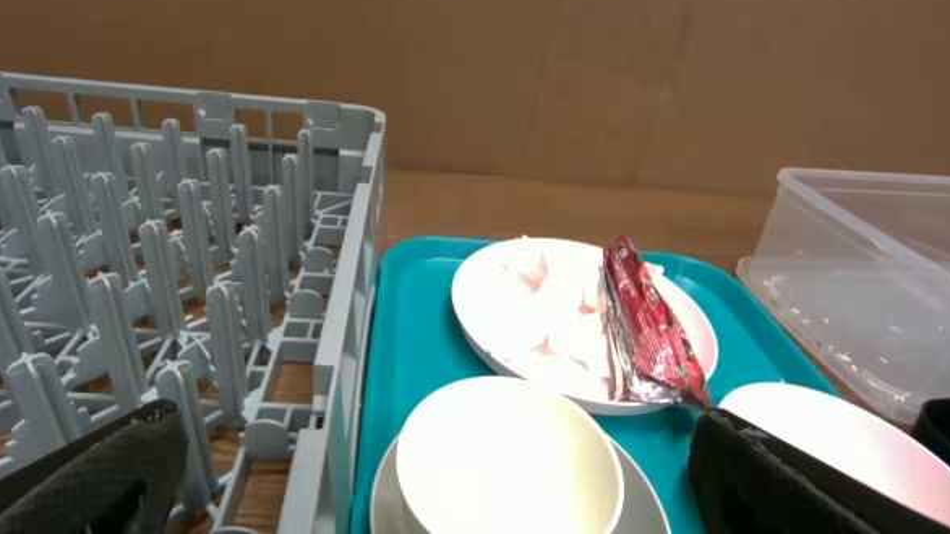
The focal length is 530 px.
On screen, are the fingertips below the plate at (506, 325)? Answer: Yep.
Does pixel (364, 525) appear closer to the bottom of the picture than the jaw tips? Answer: Yep.
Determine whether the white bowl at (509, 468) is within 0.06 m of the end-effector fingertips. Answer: Nope.
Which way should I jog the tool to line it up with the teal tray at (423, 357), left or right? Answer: Left.
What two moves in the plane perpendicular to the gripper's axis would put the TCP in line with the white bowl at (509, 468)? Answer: 0.025 m to the right, then 0.078 m down.
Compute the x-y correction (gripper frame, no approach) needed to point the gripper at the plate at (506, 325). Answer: 0.046 m to the right, then 0.142 m down.
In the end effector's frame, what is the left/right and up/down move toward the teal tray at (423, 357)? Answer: 0.011 m to the left, then 0.147 m down.
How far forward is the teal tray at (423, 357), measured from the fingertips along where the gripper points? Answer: 0.207 m.
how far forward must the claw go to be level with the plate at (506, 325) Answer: 0.237 m.
